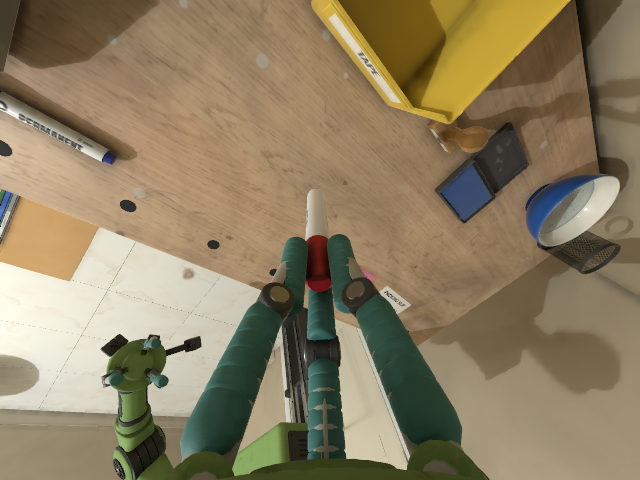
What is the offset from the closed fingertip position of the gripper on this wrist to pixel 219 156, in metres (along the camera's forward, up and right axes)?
(0.170, 0.125, -0.132)

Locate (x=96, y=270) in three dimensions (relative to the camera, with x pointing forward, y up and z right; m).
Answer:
(1.303, -0.175, -1.283)

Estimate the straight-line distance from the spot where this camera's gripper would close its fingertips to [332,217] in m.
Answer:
0.269

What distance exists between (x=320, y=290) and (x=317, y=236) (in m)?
0.035

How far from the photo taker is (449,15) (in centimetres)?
26.2

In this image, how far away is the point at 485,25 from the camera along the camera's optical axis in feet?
0.761

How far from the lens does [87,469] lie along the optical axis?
6.167ft

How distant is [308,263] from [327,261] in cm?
1.0

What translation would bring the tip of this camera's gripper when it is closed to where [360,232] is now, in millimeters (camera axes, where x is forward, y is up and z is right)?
(295, 29, 76)

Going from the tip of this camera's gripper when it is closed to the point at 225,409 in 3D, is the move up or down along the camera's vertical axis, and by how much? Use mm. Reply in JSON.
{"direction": "down", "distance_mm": 25}

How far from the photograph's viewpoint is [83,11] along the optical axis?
0.206m

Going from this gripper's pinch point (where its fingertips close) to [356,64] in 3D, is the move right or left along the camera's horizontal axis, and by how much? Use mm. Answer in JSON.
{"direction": "right", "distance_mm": 44}

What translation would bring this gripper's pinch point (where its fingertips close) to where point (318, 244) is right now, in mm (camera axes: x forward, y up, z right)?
(3, 12, 0)

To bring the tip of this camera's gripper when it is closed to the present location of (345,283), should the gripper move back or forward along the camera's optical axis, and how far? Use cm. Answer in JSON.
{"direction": "back", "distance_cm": 3.3}

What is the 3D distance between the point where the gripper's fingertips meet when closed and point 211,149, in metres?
0.251

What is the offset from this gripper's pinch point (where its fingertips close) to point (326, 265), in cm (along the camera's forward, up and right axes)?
(-1.1, 0.1, 0.4)

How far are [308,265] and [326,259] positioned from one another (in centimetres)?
1.0

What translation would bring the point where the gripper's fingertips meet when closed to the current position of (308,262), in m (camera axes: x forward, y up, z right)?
(-0.007, 0.003, -0.005)

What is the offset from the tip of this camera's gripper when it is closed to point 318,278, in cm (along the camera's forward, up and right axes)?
(-1.4, -0.5, 0.0)

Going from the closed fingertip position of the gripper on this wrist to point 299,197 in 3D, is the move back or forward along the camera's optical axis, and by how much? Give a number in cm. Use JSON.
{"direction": "forward", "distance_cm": 22.8}
